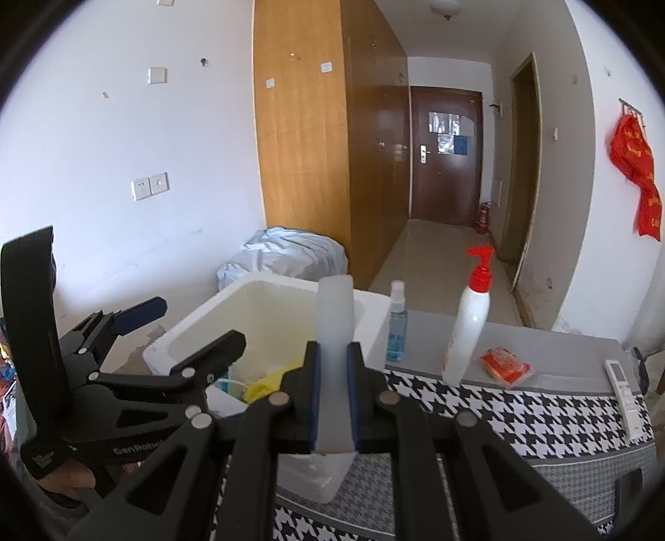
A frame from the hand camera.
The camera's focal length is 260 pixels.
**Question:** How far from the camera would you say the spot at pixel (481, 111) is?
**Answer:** 8.0 feet.

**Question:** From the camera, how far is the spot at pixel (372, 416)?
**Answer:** 0.2 feet.

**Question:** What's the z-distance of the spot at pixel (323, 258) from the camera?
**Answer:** 4.3 feet.

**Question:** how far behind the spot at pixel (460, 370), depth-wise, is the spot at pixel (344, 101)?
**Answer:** 2.5 feet.

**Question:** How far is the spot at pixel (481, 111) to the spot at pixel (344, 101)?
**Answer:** 9.2 feet.

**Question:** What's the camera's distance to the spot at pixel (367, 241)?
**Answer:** 5.8 feet.

